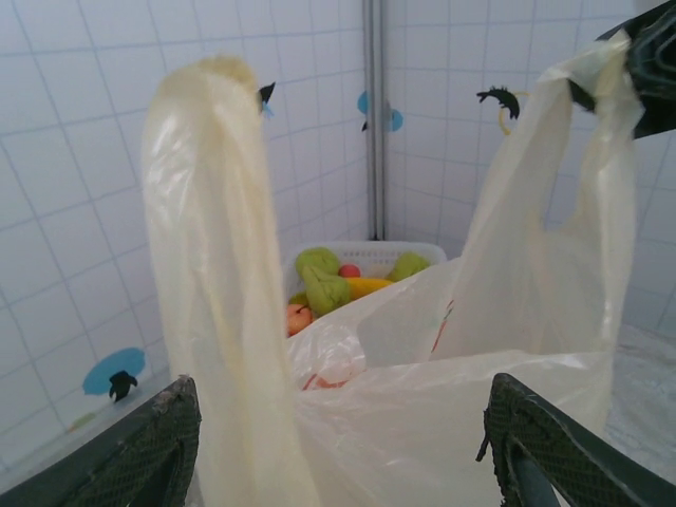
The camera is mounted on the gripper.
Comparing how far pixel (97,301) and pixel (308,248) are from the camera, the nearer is pixel (97,301).
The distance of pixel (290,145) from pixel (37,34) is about 0.393 m.
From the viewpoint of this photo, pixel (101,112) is 0.498 m away.
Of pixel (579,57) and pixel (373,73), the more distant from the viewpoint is pixel (373,73).
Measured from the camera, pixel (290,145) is 0.747 m away.
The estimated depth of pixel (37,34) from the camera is 0.433 m.
